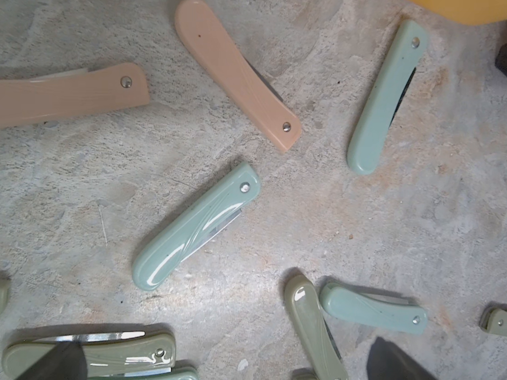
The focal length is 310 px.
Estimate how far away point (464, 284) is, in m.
0.261
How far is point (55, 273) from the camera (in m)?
0.180
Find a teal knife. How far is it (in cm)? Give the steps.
Location: (201, 222)
Edges: (133, 281), (256, 174)
Size in pixels = sqrt((256 - 133)^2 + (281 - 174)^2) = 163 px
True size: about 9.5 cm
Depth = focal length * true size / size in pixels = 310 * 9.5 / 163 = 18.1 cm
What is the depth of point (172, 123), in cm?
18.3
